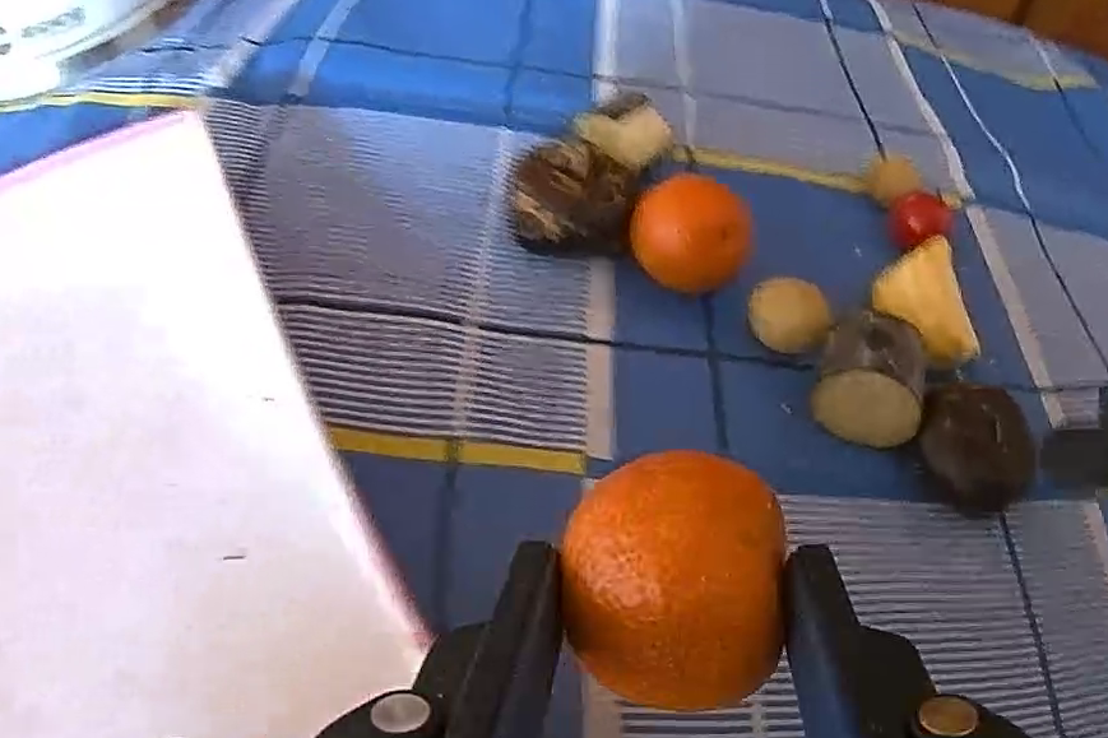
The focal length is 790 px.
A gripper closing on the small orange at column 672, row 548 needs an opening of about 3.0 centimetres.
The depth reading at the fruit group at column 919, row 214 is 30.8 centimetres.
